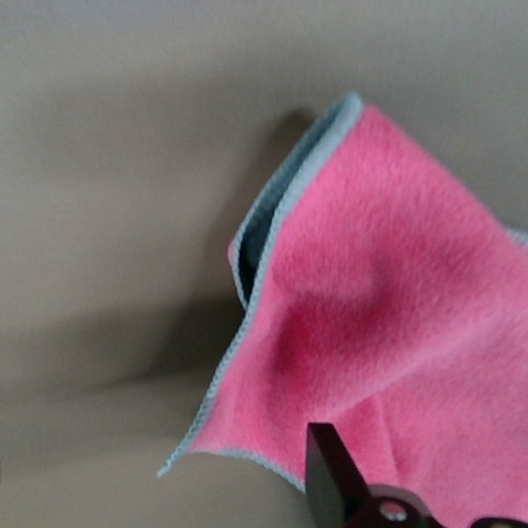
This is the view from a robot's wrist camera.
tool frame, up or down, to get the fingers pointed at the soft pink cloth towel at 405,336 Up
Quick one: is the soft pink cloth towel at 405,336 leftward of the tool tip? No
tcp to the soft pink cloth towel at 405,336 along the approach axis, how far 2.0 centimetres
